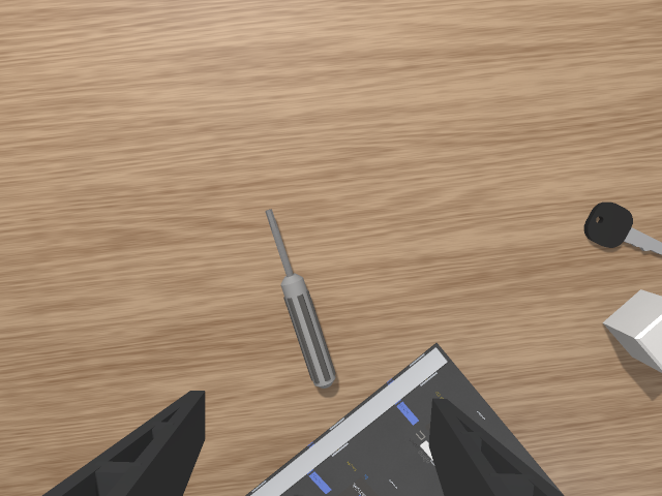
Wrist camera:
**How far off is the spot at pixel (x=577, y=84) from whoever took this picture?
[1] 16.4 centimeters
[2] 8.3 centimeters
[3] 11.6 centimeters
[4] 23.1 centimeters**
[4] 23.1 centimeters

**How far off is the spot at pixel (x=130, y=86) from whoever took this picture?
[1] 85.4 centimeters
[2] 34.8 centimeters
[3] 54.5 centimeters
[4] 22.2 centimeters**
[4] 22.2 centimeters

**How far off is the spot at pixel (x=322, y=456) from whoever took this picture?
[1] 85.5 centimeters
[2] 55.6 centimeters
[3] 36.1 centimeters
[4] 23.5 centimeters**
[4] 23.5 centimeters

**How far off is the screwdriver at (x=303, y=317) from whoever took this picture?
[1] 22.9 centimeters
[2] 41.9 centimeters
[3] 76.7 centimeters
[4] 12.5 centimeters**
[1] 22.9 centimeters

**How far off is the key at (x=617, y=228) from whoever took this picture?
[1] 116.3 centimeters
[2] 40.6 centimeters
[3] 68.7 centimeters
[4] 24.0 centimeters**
[4] 24.0 centimeters

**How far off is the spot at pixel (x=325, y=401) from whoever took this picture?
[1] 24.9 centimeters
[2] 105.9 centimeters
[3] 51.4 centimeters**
[1] 24.9 centimeters

